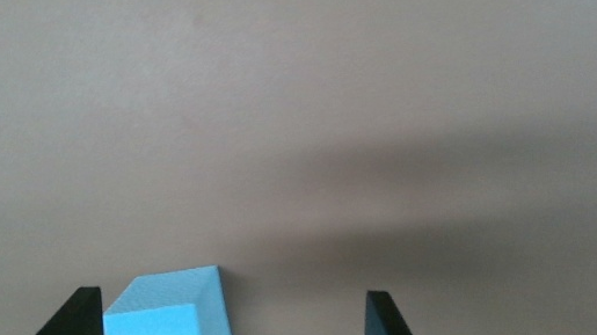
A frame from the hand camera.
Q1. Does the blue block lie closer than 30 centimetres to the tips of the claw?
A1. yes

